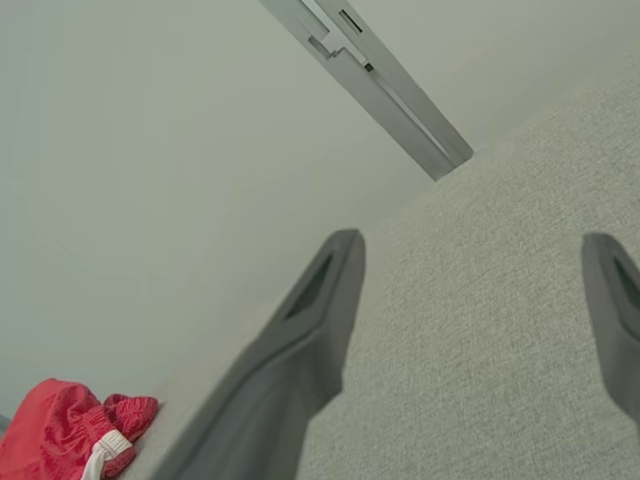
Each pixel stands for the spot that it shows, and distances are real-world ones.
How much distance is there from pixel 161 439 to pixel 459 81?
52.4cm

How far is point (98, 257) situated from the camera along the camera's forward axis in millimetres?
961

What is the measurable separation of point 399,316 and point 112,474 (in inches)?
13.75

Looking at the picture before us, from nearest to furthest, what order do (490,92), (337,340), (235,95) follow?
(337,340) → (490,92) → (235,95)

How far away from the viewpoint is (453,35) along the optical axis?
26.22 inches

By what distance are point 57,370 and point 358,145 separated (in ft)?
2.346

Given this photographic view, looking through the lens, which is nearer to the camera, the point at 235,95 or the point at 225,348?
the point at 225,348

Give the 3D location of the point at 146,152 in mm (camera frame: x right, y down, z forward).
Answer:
(-236, -125, 836)

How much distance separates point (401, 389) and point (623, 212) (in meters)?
0.154

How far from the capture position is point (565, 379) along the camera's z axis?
0.732ft

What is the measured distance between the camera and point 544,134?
1.237ft

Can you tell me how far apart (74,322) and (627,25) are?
3.249 feet

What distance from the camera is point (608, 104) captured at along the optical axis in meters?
0.335

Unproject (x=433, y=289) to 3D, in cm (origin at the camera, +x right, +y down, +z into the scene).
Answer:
(7.2, 3.2, 34.5)

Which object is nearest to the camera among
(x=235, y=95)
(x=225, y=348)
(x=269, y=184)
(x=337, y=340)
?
(x=337, y=340)

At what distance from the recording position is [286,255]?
2.984 feet

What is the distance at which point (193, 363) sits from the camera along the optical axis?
63.7 centimetres

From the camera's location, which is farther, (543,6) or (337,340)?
(543,6)

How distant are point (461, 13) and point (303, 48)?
0.207 m

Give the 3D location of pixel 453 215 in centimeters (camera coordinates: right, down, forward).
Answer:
(9.7, -1.7, 39.3)

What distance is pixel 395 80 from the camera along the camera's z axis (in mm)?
718

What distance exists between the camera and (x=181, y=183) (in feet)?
2.811

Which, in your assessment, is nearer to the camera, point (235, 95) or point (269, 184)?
point (235, 95)
